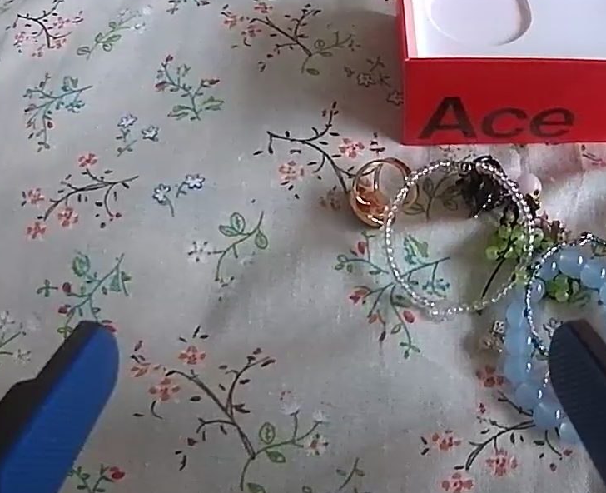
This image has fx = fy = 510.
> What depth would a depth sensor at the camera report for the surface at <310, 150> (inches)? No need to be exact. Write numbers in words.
Nine inches.
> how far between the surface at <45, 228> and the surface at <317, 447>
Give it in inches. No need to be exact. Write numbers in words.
Six inches.
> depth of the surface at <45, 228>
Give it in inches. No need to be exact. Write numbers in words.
Nine inches.
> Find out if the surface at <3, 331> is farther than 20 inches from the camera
No.
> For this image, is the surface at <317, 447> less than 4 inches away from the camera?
No.
